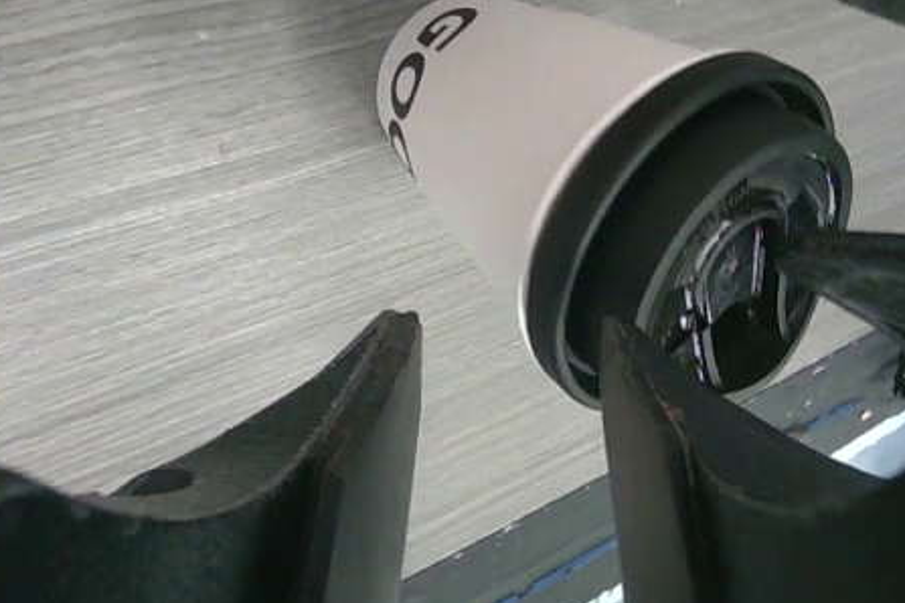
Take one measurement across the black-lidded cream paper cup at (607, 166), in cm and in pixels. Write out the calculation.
True size ~ 8.1 cm
Edge pixels: (558, 382), (639, 33)
Size in pixels = sqrt((639 - 558)**2 + (382 - 33)**2) = 358 px
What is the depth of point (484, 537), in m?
0.39
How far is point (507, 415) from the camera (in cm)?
35.7
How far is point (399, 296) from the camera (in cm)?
29.2
